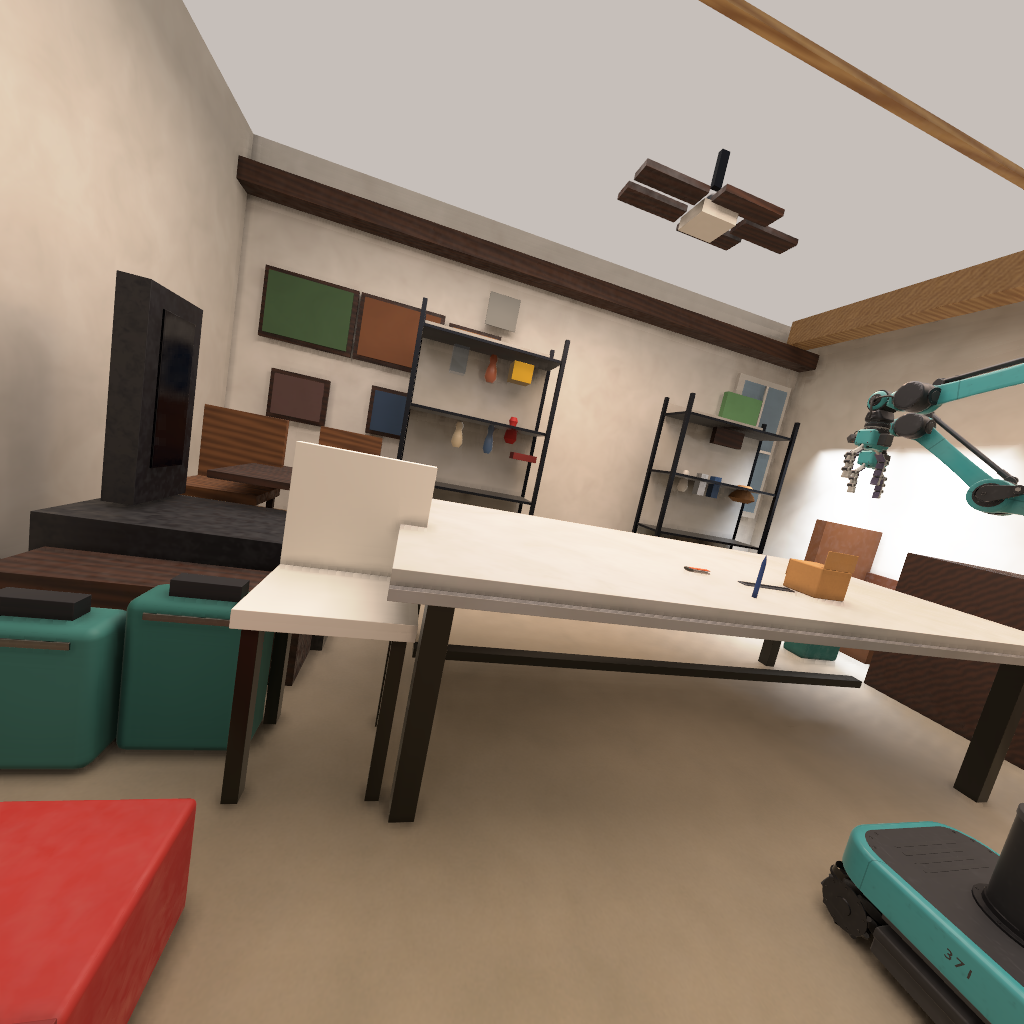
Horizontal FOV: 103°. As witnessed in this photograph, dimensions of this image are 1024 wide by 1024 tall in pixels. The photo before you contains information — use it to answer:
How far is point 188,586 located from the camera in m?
1.149

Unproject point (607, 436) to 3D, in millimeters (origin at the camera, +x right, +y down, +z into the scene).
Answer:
(1085, -858, 4595)

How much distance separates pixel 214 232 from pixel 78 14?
135.1cm

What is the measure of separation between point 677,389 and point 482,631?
148.33 inches

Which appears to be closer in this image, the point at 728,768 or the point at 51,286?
the point at 728,768

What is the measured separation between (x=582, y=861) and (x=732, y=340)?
196.28 inches

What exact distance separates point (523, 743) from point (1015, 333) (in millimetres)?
4875

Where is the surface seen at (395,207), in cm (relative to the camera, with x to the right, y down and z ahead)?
(-107.4, -280.7, 372.8)

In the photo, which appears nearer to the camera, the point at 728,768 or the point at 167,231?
the point at 728,768

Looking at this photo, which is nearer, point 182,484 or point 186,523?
point 186,523

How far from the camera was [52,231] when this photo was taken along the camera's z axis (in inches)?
71.84

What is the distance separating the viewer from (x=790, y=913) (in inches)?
42.46

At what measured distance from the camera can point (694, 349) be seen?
15.267 feet

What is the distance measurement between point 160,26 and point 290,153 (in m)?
1.307

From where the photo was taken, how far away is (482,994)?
79.2 cm

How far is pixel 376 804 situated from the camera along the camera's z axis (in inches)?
45.19

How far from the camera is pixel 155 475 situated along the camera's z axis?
74.53 inches

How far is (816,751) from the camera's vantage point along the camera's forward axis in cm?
186.1

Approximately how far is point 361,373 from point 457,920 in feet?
13.053

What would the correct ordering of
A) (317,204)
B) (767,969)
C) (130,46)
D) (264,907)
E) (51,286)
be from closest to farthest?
(264,907)
(767,969)
(51,286)
(130,46)
(317,204)

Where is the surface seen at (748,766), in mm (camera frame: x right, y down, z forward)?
(967, 1041, 1654)

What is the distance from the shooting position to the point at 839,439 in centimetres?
441.1

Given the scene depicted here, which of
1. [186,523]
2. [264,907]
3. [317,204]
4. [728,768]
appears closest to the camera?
[264,907]
